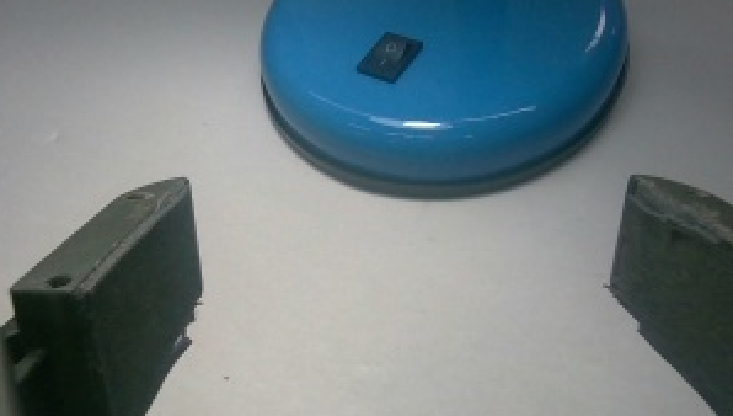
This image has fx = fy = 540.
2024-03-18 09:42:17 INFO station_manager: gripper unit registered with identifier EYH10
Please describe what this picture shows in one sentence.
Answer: The picture shows a glossy blue rounded base with a black rocker switch resting on a white surface, with two dark gripper fingers in the foreground.
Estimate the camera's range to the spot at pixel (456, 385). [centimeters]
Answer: ~14.8 centimetres
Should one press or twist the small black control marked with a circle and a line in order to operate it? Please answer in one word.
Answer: Press
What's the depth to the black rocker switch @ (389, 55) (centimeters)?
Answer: ~18.5 centimetres
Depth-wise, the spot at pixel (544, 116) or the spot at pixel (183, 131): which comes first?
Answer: the spot at pixel (544, 116)
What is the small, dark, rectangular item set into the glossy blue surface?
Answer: It is a rocker switch.
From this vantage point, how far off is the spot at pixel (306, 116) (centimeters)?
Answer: ~18.5 centimetres
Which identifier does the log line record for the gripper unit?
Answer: The identifier is EYH10.
